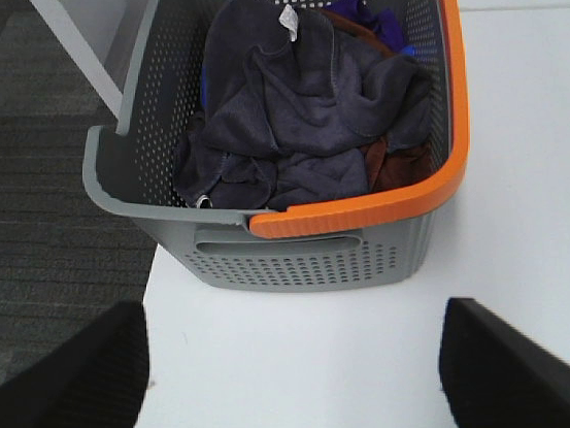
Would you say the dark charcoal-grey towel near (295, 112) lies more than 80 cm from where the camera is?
No
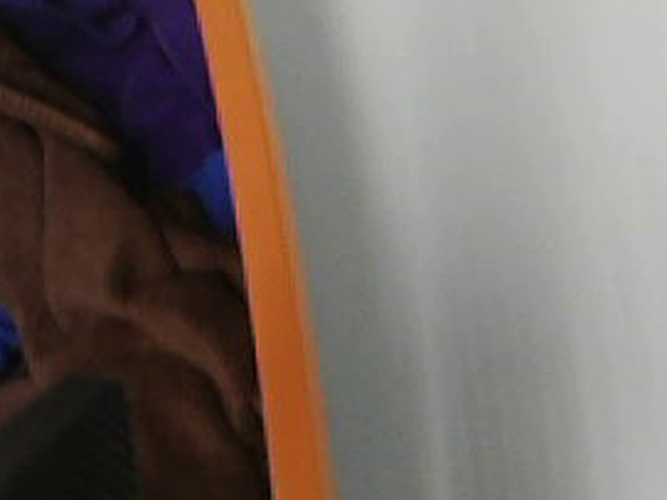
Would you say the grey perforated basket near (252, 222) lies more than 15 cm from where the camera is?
Yes
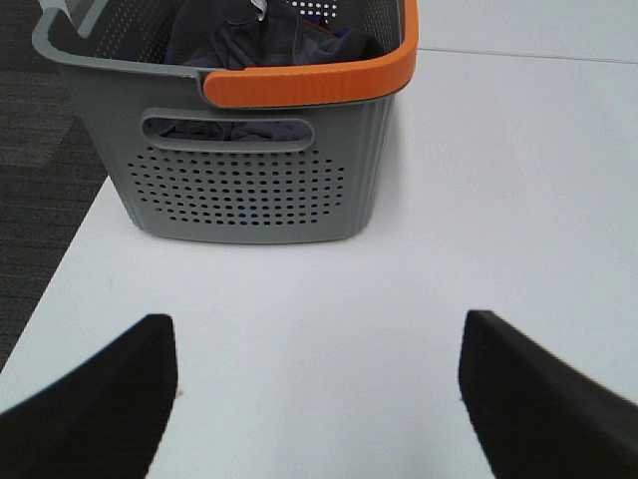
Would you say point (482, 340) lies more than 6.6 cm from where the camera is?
Yes
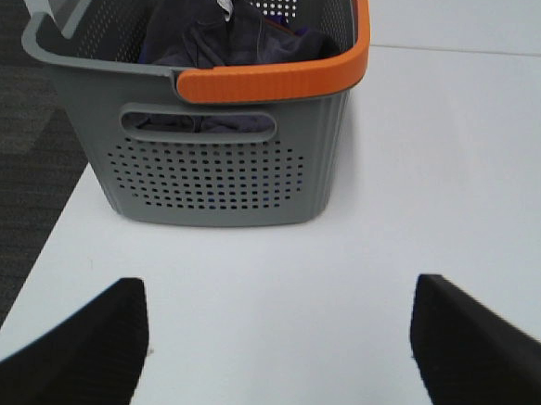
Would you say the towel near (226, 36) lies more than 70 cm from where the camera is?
No
